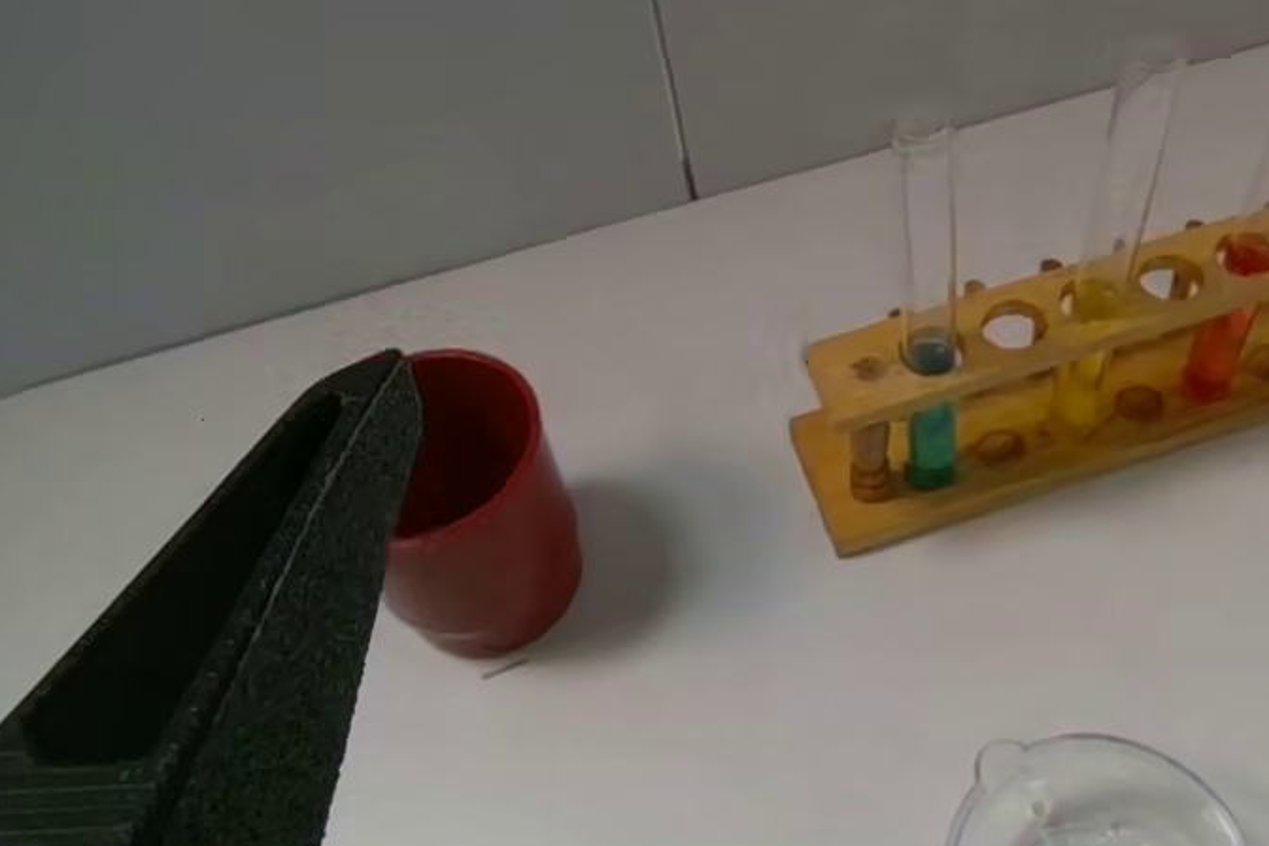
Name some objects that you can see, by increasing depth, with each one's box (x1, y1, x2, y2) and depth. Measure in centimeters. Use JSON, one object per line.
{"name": "glass test tube", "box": [1050, 38, 1186, 440], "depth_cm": 33.8}
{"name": "red cup", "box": [385, 349, 582, 659], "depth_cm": 40.4}

